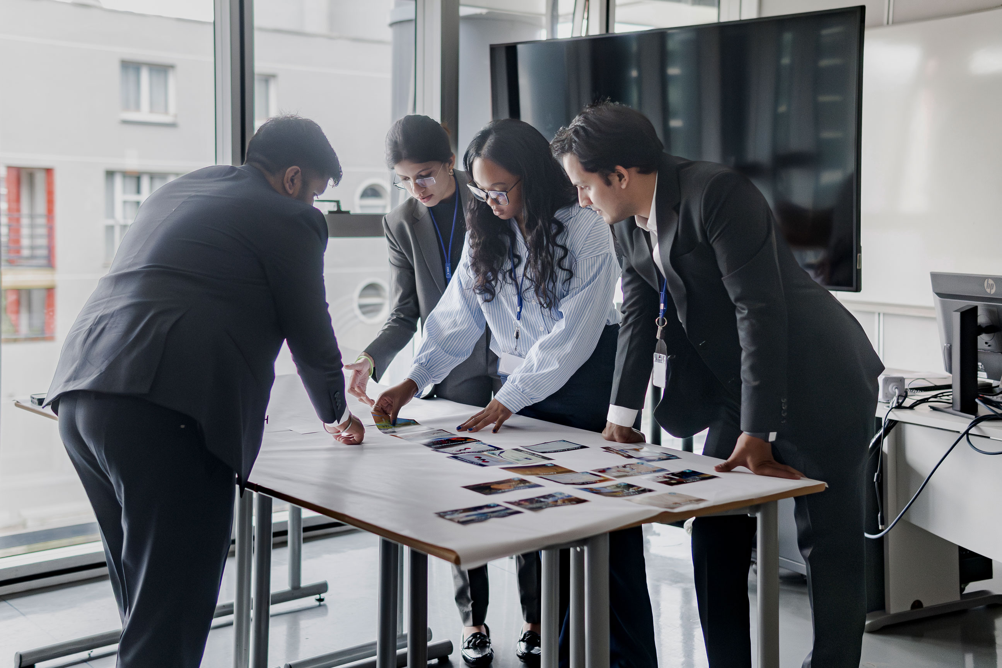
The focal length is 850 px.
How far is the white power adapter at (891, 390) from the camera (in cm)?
272.9
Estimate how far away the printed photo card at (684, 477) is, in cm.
167.0
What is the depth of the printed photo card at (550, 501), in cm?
150.6
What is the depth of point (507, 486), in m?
1.613
